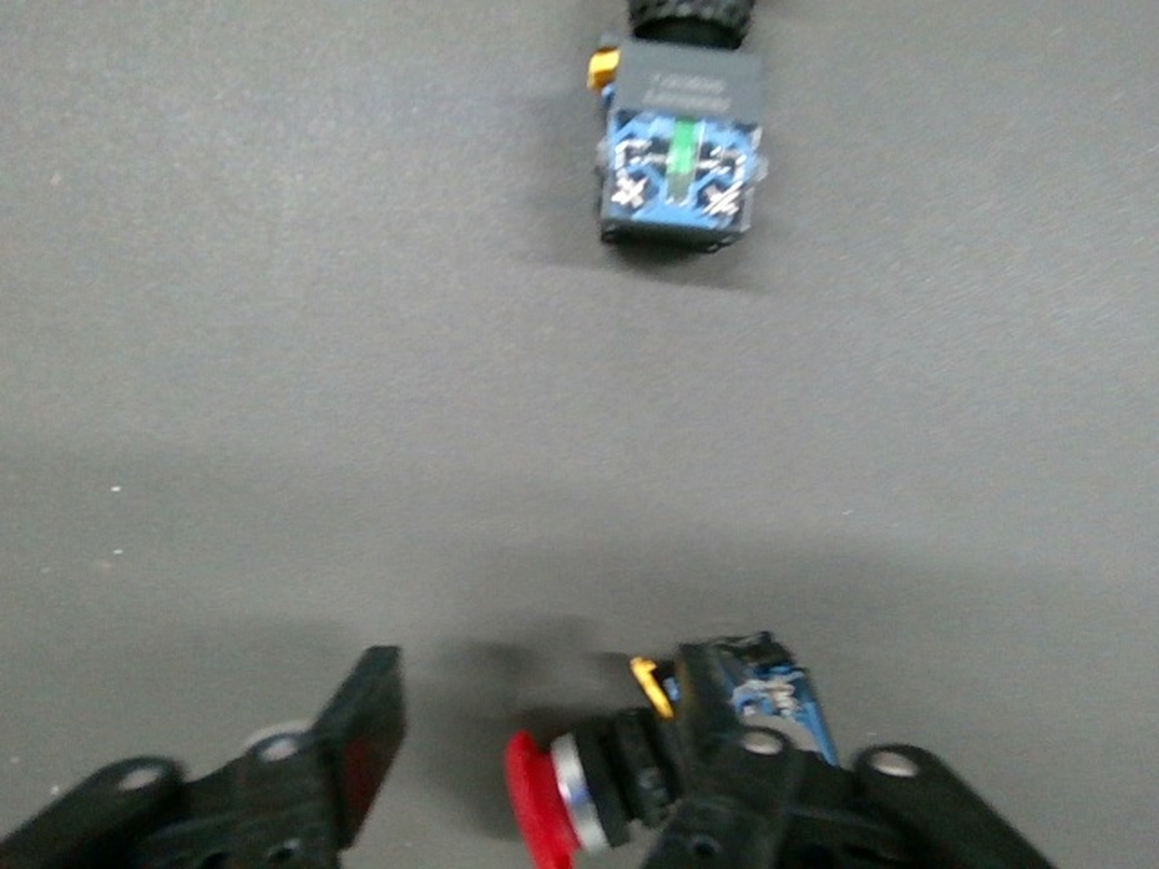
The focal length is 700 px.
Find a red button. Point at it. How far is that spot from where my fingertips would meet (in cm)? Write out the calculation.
Where the fingertips would meet: at (541, 707), depth ≈ 16.4 cm
Red button: at (540, 821), depth ≈ 16.5 cm
Ahead = object depth - fingertip depth = 16.5 - 16.4 = 0.1 cm
Right of the fingertips ≈ 0.0 cm
Down from the fingertips ≈ 2.7 cm
Total distance = √(ahead² + right² + down²) = √(0.1² + 0.0² + 2.7²) = 2.7 cm
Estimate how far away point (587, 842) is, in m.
0.163
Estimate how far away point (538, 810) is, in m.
0.167
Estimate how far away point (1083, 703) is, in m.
0.199
